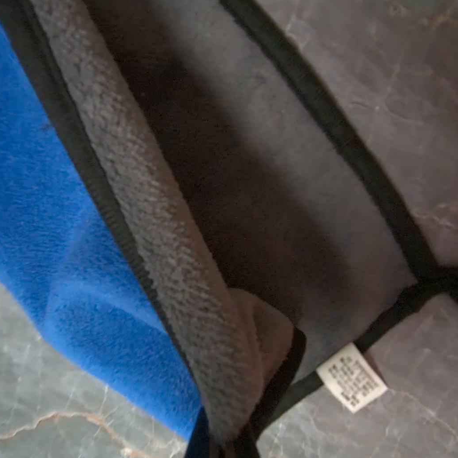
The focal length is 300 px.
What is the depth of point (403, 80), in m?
0.120
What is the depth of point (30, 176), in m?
0.132
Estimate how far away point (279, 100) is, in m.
0.124
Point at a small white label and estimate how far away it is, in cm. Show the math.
Pixel: (352, 377)
Opposite edges: (332, 356), (369, 403)
Apparent span = √((369 - 332)² + (403 - 356)²) = 60 px
Real span ≈ 3.1 cm
Depth = focal length × real span / apparent span = 300 × 3.1 / 60 = 15.5 cm
